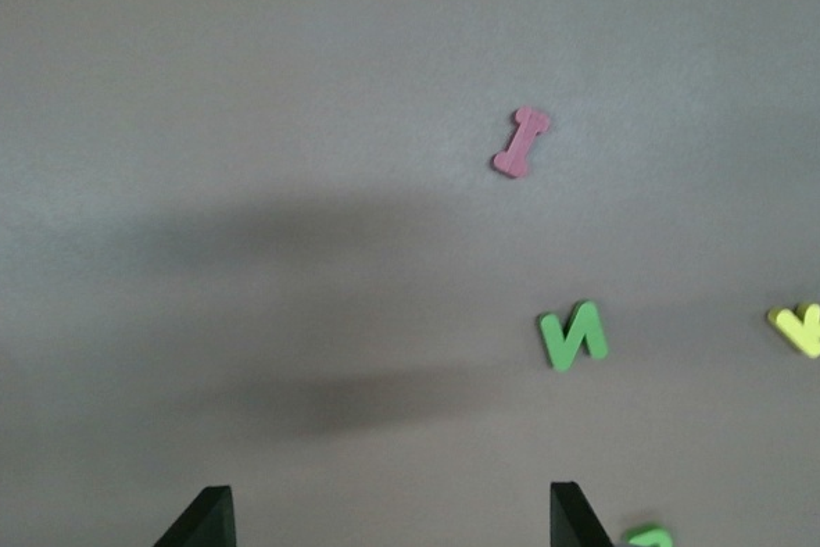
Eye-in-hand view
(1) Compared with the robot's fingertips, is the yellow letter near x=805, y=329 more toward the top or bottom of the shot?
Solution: top
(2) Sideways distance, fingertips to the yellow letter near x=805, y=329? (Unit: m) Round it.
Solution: right: 0.21 m
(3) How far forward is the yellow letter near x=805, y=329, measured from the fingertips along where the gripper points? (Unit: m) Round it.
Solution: 0.12 m
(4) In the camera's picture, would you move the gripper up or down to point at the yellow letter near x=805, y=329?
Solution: up
